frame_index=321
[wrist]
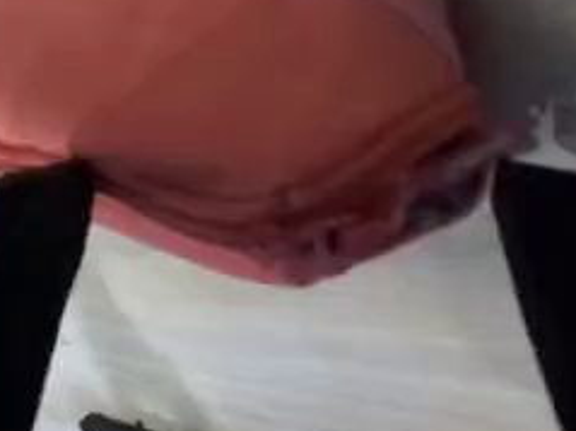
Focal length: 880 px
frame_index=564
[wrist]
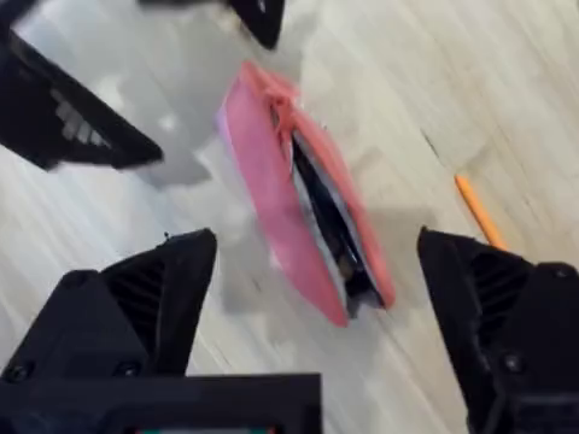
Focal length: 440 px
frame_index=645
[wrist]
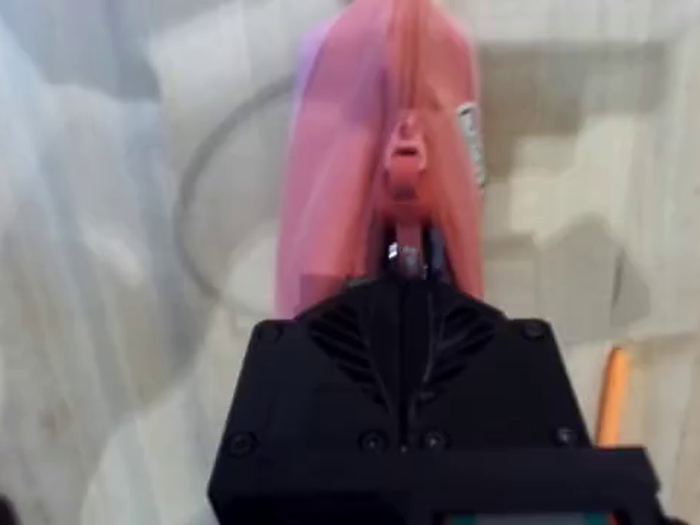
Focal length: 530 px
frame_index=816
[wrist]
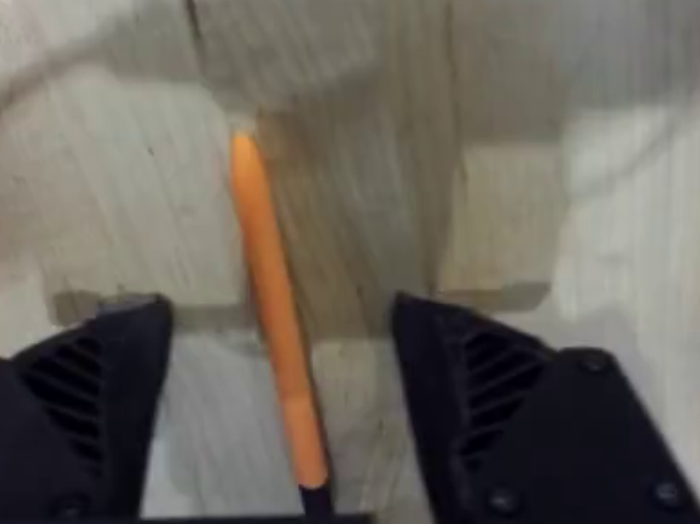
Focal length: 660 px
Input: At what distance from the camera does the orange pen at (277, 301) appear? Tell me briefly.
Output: The camera is 196 mm from the orange pen at (277, 301).
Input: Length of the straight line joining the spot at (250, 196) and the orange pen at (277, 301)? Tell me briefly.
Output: Best guess: 33 mm.
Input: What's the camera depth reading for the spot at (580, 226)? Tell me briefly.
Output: It's roughly 207 mm from the lens.
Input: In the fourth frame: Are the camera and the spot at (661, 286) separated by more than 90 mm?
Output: yep
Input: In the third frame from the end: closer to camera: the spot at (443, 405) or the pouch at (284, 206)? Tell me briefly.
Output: That's the pouch at (284, 206).
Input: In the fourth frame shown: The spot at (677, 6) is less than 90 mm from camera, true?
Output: nope
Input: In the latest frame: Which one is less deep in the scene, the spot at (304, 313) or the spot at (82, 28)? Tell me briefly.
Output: The spot at (82, 28) is closest.
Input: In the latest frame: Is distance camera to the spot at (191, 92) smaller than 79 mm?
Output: nope
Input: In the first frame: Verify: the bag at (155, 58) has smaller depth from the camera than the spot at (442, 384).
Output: yep
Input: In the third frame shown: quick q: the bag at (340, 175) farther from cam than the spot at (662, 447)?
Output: nope
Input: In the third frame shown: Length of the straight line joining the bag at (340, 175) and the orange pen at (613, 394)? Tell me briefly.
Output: It's about 208 mm.
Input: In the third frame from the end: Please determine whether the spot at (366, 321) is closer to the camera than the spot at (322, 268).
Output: nope
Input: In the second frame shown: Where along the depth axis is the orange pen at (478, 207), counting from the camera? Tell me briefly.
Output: It's 405 mm away.
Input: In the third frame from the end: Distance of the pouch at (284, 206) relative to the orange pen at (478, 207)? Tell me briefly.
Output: Around 189 mm, point to point.
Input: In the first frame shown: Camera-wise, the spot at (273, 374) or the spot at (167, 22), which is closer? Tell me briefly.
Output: The nearer one is the spot at (167, 22).
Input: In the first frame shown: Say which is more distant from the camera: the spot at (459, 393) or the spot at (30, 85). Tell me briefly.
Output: That's the spot at (459, 393).
